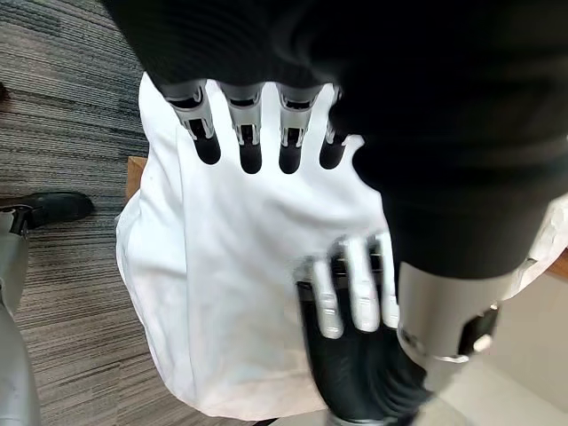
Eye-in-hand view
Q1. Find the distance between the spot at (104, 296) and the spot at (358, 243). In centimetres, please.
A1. 81.4 centimetres.

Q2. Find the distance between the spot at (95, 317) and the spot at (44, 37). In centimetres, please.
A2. 66.1 centimetres.

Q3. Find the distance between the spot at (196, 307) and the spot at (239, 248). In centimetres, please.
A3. 7.1 centimetres.

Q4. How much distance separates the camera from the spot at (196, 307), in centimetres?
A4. 26.5 centimetres.

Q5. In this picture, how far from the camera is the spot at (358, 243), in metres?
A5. 0.200 metres.

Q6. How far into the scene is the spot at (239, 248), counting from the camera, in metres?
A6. 0.259 metres.

